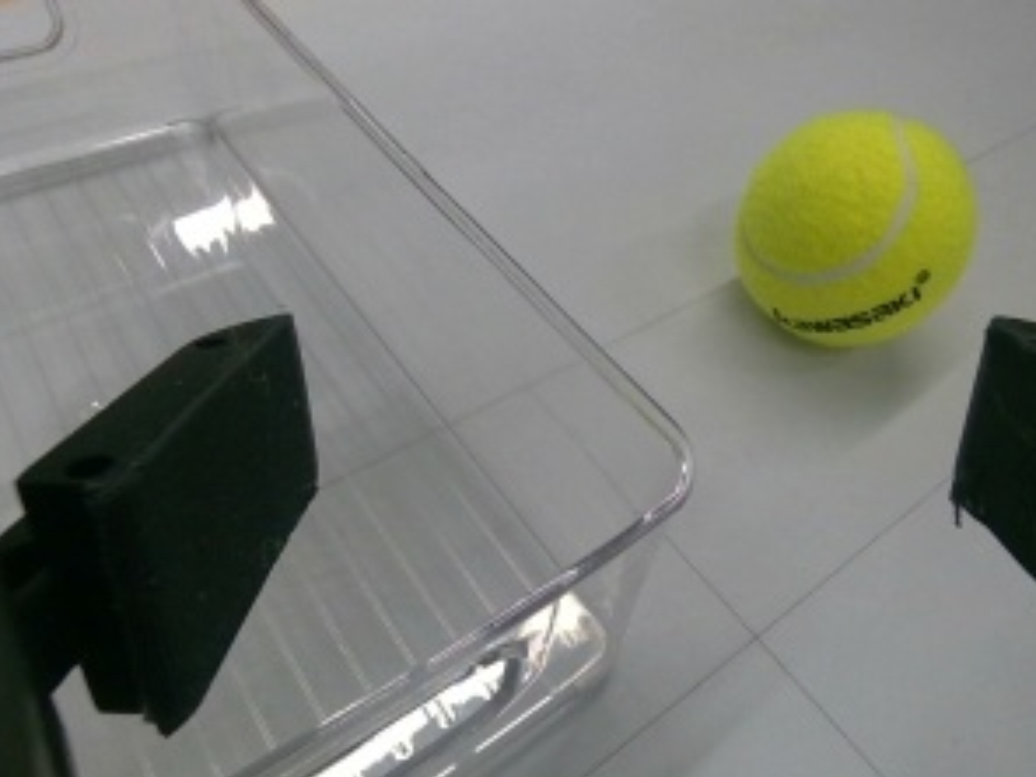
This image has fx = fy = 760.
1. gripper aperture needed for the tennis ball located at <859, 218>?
Around 6.2 cm, I'd say.
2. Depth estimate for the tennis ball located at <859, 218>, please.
Roughly 19.4 cm from the viewpoint.
